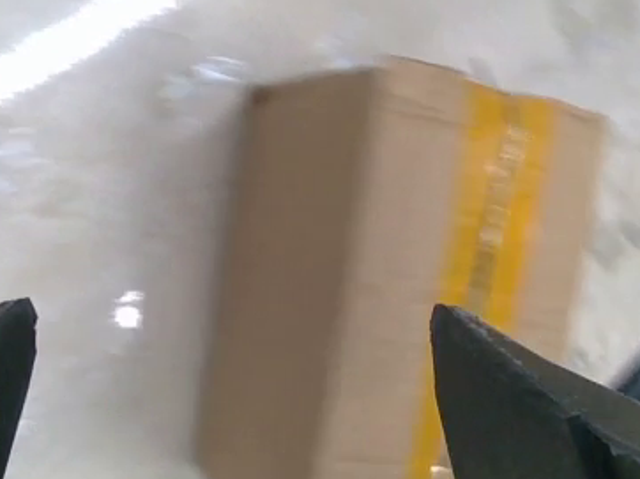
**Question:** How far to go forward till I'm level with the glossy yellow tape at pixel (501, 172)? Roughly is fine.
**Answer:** 4 inches.

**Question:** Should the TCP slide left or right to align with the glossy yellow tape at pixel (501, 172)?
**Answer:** Right.

